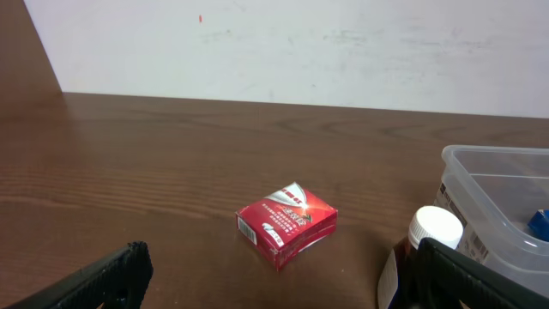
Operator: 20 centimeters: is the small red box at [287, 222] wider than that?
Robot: no
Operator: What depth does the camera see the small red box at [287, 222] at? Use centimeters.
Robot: The small red box at [287, 222] sits about 27.9 centimeters away.
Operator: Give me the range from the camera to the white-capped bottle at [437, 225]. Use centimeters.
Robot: 18.3 centimeters.
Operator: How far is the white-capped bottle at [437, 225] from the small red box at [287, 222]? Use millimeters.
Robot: Looks like 137 millimeters.
